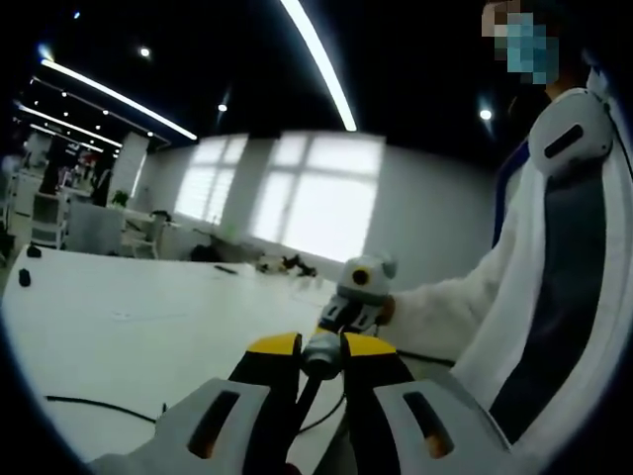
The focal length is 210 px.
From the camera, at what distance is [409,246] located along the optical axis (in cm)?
226.9

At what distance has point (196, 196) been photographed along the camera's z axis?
338.6cm

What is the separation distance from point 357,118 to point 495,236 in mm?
2348

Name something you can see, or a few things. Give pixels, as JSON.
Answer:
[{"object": "cable gland", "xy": [322, 352]}]

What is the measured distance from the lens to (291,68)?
1.91 metres

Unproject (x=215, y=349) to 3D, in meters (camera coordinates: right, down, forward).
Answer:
(-0.278, 0.293, 0.452)

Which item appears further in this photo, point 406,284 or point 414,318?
point 406,284

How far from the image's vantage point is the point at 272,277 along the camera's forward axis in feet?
5.25

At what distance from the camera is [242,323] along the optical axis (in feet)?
2.21

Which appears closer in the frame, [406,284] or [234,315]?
[234,315]

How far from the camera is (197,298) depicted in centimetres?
72.9

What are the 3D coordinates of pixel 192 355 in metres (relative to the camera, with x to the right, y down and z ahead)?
(-0.311, 0.284, 0.385)

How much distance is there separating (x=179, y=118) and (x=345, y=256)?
408.3cm

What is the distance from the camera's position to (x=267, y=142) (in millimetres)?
3017

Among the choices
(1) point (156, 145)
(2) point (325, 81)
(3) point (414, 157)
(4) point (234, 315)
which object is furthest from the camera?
(1) point (156, 145)

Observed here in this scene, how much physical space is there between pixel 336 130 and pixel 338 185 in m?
0.86

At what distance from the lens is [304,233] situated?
8.853 feet

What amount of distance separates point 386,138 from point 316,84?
1.15m
